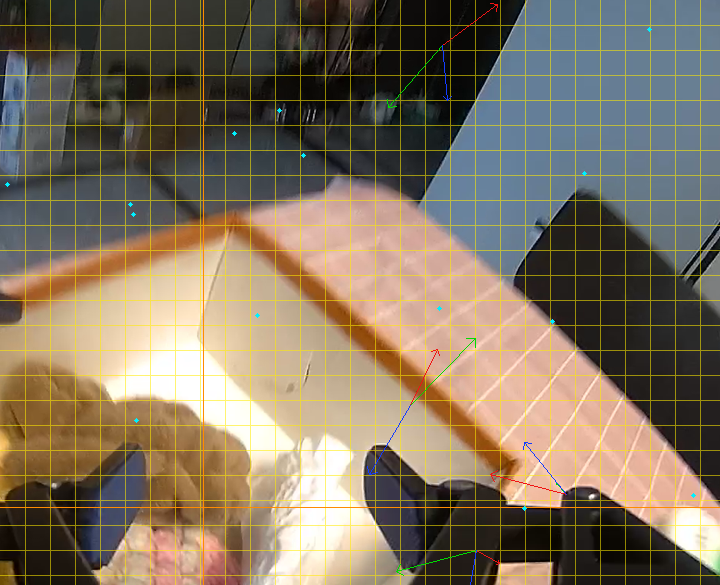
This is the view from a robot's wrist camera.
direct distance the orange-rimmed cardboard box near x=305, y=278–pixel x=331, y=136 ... 8 feet
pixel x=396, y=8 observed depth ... 9 feet
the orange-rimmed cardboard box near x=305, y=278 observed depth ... 1 foot
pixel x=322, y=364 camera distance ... 1 foot
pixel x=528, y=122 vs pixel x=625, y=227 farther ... Pixel x=528, y=122
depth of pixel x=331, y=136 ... 9 feet
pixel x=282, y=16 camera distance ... 9 feet
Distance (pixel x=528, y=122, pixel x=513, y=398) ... 5 feet
